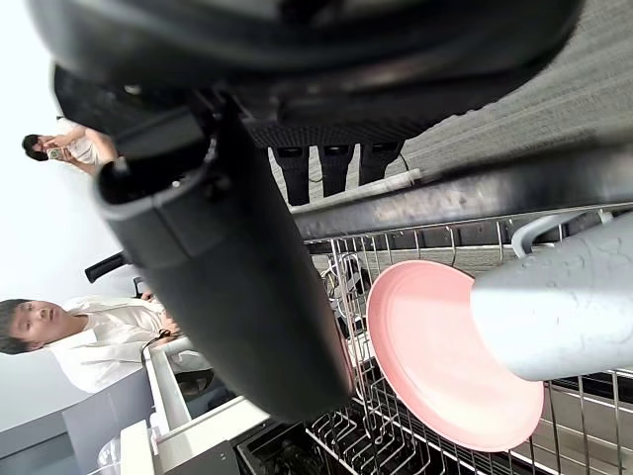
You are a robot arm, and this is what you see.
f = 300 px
What's the range from the camera to the cup at pixel column 554, row 311?
Answer:
~15.5 centimetres
please estimate depth for the surface at column 406, row 275
Answer:
~32.1 centimetres
Is the distance from the camera to the surface at column 584, row 341 smaller than the distance from the camera to the surface at column 533, row 194?
Answer:
nope
Which one is farther, camera-wise: the surface at column 422, row 283 or the surface at column 274, row 429?
Answer:
the surface at column 274, row 429
What depth would a depth sensor at the camera report for the surface at column 588, row 190?
Answer:
~11.3 centimetres
Report the depth value at the surface at column 465, row 331.
Answer:
~30.2 centimetres
